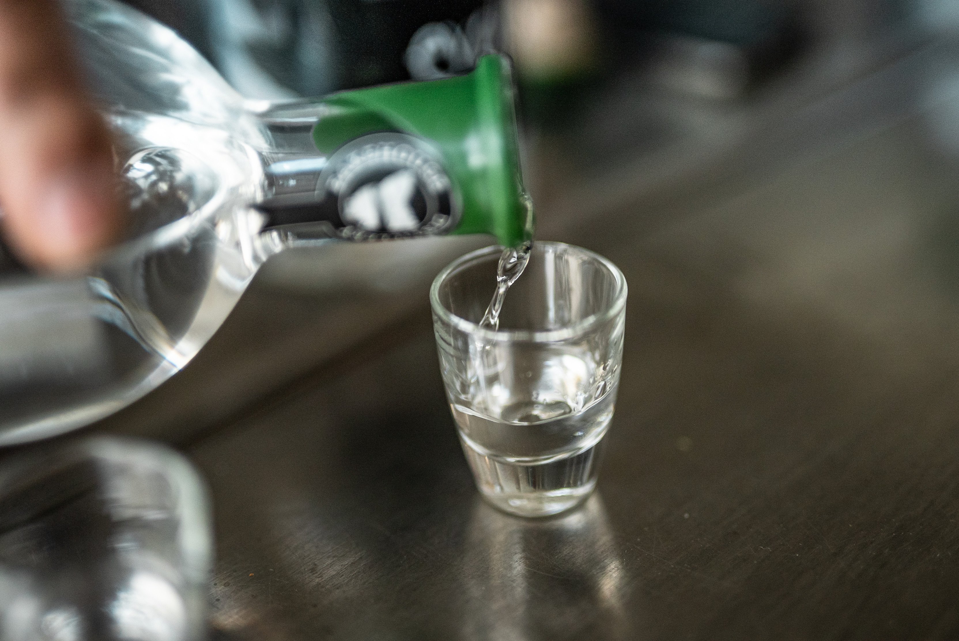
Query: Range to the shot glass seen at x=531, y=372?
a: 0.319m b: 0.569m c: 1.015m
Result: a: 0.319m
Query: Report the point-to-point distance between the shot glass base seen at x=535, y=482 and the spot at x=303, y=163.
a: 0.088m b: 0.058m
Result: a: 0.088m
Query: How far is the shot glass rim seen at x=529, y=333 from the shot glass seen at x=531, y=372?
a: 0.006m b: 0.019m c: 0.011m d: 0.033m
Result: d: 0.033m
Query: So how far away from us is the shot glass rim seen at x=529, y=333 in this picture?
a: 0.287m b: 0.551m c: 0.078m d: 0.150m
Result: a: 0.287m
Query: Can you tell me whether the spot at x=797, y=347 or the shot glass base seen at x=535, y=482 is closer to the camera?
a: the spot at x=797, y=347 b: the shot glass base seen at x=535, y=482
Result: b: the shot glass base seen at x=535, y=482
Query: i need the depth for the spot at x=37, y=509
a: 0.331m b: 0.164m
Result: a: 0.331m
